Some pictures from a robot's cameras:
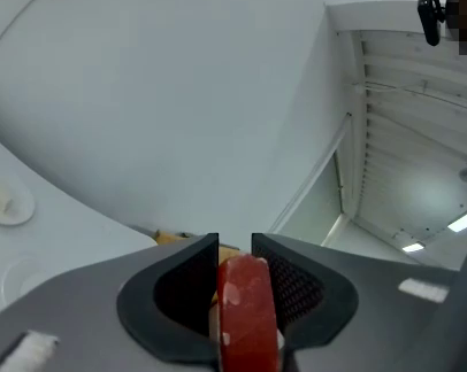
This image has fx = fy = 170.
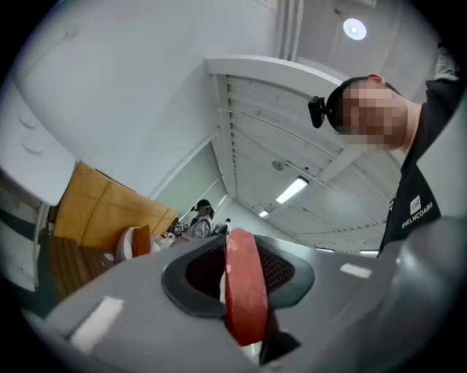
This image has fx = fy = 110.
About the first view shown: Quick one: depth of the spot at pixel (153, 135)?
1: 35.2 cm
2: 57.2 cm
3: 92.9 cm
2

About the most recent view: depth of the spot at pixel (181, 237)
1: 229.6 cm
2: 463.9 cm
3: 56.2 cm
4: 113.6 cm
4

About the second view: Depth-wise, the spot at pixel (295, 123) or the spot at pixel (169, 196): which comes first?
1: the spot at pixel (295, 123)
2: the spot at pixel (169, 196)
1

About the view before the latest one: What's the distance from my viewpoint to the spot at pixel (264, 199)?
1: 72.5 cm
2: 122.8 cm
2

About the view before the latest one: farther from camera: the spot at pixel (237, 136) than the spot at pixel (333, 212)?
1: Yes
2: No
2

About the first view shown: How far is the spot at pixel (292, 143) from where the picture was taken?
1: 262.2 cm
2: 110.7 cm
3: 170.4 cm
2

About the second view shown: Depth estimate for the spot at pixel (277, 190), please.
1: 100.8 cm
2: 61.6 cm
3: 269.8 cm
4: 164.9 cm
3

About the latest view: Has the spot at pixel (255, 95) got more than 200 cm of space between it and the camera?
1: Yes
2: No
2

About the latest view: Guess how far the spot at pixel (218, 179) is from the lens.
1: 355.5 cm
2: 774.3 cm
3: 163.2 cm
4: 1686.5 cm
1

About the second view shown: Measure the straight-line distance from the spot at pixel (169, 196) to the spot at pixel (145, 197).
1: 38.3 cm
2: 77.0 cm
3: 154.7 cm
2

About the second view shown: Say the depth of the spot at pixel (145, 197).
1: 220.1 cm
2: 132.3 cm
2

